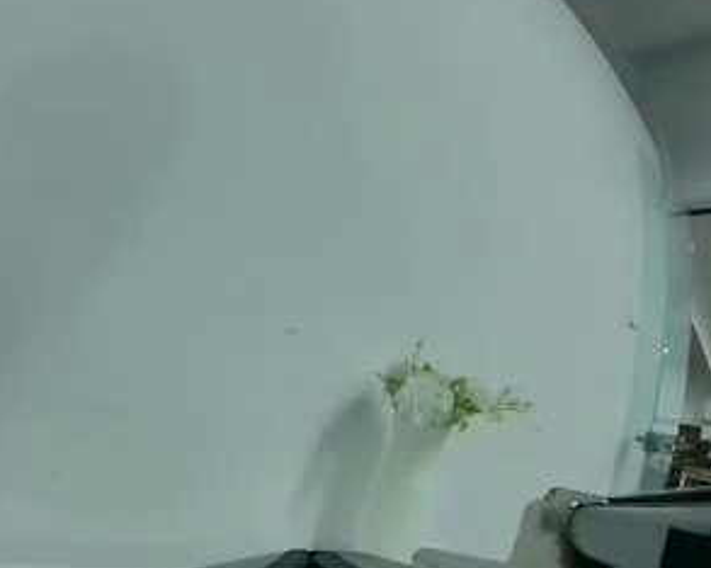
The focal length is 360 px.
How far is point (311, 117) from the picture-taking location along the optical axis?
51.4 centimetres

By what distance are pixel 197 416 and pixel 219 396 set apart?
3.5 cm

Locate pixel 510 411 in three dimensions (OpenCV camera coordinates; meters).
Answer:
(0.186, 0.142, 0.401)

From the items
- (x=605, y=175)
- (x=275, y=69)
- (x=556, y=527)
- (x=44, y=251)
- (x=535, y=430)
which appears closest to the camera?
(x=556, y=527)

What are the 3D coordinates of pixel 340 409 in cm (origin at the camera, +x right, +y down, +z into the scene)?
(-1.8, 17.2, 48.6)

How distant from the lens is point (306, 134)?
19.96 inches

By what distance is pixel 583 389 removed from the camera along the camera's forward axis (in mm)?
947

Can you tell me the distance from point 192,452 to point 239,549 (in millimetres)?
152

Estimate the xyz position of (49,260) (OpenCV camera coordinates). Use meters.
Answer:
(-0.311, -0.040, 0.309)

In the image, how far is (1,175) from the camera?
0.289 m

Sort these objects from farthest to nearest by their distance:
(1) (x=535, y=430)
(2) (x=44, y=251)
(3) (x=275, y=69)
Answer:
(1) (x=535, y=430) > (3) (x=275, y=69) > (2) (x=44, y=251)

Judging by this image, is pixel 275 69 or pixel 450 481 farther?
pixel 450 481

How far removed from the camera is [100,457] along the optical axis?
0.305 meters

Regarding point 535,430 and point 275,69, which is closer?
point 275,69

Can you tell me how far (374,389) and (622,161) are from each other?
57.91 inches

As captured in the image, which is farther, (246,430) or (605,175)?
(605,175)

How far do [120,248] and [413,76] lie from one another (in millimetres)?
568

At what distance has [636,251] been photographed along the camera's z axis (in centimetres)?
133.0

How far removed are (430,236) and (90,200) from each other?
0.490 m

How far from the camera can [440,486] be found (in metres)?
0.578

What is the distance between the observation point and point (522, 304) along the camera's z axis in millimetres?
769

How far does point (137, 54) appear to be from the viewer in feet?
1.268

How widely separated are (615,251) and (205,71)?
129.4 cm
